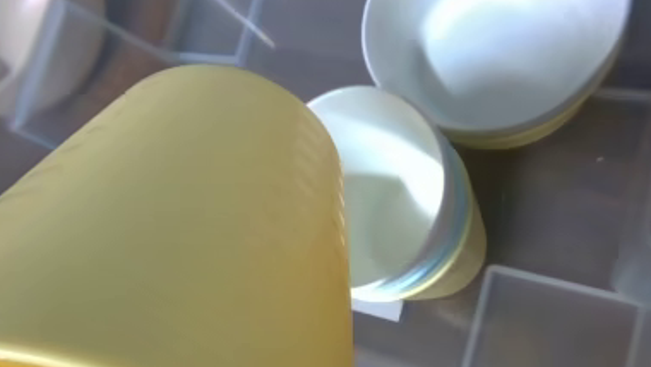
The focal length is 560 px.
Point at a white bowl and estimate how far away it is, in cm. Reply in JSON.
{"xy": [499, 7], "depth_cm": 29.7}
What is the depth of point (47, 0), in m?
0.334
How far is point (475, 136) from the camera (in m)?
0.253
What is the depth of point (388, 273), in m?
0.193
